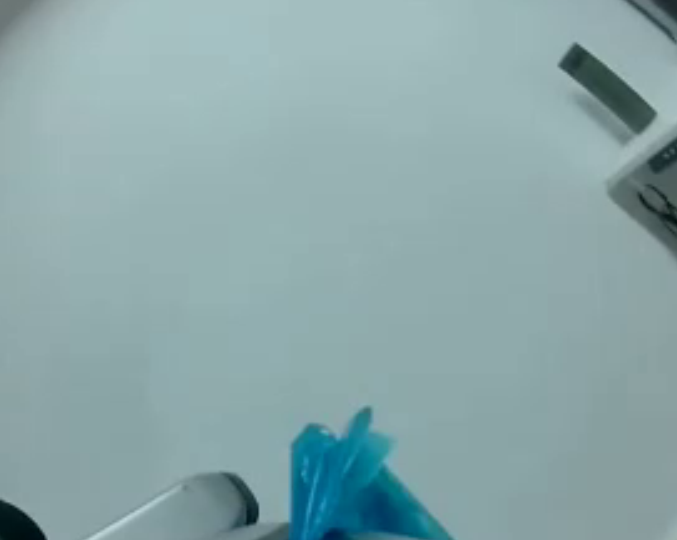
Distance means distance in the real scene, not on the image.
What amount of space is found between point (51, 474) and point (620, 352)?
1.17 metres

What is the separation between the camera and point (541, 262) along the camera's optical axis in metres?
0.67

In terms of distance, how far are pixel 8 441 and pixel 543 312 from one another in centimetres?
113.3

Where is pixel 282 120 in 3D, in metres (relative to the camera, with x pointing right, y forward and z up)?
(-0.110, 0.747, 0.307)

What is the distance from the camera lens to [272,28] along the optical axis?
816 millimetres

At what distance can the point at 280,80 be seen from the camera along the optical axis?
0.77 meters

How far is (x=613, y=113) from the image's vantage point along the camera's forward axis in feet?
2.27

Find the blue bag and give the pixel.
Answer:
[332, 488]

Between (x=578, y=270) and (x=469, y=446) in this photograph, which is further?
(x=578, y=270)

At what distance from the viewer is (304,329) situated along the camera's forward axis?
63.9cm

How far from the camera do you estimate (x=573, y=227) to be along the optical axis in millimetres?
691

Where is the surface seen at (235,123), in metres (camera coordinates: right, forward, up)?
(-0.209, 0.748, 0.309)

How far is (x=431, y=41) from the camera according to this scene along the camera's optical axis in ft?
2.63

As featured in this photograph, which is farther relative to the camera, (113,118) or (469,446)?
(113,118)

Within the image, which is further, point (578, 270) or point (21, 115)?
point (21, 115)

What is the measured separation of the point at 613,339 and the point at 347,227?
556 millimetres

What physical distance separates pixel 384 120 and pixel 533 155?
12.26 inches

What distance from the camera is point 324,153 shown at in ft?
2.38
